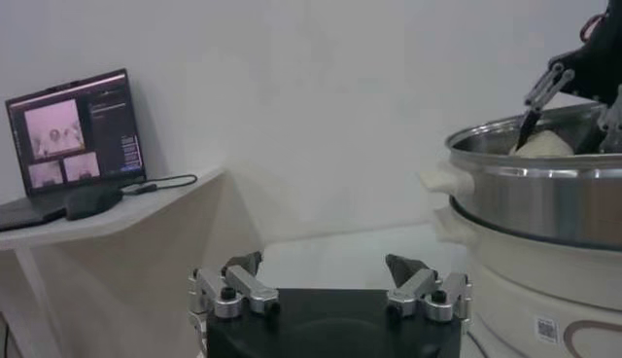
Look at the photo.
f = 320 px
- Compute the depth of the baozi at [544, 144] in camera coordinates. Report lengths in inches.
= 15
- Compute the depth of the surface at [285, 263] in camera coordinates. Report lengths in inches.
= 26
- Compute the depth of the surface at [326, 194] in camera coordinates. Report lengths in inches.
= 28
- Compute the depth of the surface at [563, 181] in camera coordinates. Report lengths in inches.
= 9
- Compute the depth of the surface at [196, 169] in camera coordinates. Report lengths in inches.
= 30
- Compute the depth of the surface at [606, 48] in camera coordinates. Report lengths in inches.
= 12
